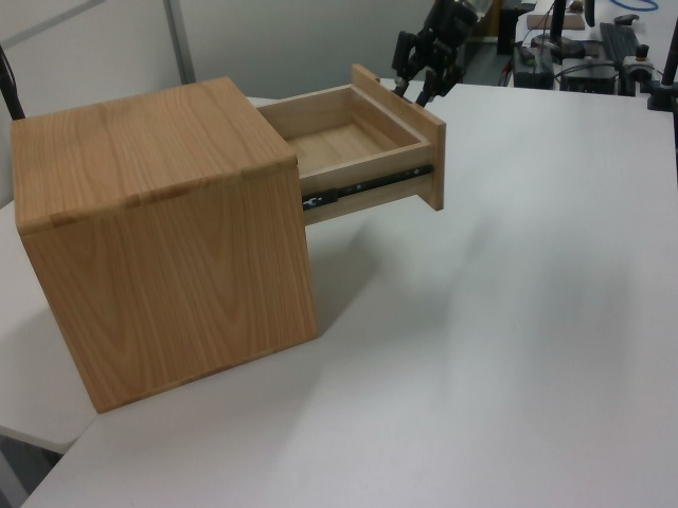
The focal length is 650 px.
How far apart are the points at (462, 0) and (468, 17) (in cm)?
2.7
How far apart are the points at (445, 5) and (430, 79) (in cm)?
12.3
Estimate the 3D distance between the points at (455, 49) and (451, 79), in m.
0.050
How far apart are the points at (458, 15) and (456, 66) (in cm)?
9.5
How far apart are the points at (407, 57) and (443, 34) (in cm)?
6.6
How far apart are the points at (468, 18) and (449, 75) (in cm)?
10.7
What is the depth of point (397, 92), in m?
1.055
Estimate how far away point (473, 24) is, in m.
1.029
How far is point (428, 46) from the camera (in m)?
1.036
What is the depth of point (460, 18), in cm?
101.0
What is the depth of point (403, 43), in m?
1.024
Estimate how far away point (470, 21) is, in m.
1.021
